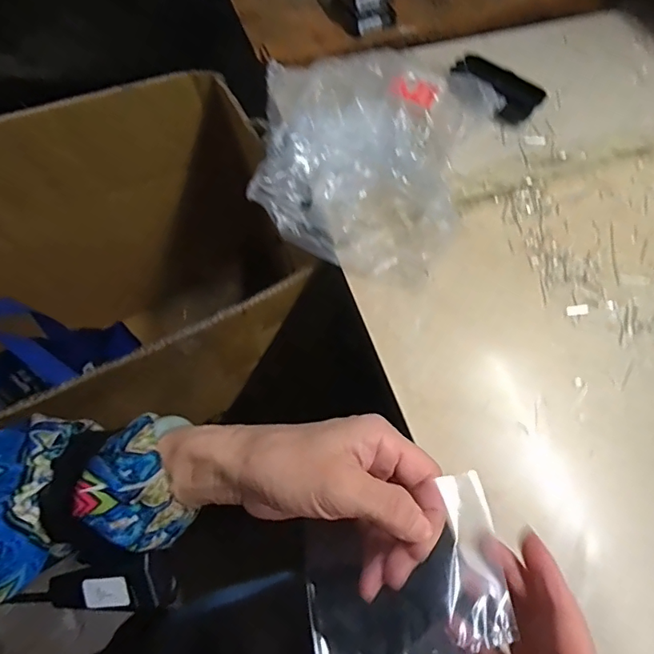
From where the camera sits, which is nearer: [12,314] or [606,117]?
[606,117]

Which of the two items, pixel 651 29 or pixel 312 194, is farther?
pixel 651 29

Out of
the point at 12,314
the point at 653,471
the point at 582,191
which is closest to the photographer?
the point at 653,471

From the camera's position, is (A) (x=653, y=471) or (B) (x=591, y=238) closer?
(A) (x=653, y=471)

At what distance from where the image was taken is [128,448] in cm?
27.9

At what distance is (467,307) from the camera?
0.426m

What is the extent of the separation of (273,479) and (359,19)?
545 millimetres

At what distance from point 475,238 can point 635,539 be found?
10.81 inches

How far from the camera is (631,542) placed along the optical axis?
0.341m

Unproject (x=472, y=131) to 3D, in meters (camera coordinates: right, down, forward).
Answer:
(0.161, -0.217, 0.511)

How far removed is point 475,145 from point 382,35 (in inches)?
8.09

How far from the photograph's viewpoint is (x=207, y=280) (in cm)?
95.5

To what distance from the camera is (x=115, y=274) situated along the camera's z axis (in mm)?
842

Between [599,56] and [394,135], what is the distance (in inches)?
13.16

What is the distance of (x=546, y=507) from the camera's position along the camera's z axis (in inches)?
13.81

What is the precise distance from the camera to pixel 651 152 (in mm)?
502

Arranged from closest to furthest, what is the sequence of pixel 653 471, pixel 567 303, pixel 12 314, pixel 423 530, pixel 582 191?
pixel 423 530 → pixel 653 471 → pixel 567 303 → pixel 582 191 → pixel 12 314

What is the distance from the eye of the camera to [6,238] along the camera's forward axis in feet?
2.327

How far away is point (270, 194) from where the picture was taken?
0.439 metres

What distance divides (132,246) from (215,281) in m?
0.183

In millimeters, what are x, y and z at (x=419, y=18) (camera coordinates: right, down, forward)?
(121, -401, 596)

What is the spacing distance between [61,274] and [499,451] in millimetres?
714

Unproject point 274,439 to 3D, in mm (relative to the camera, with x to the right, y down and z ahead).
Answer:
(-27, 59, 267)
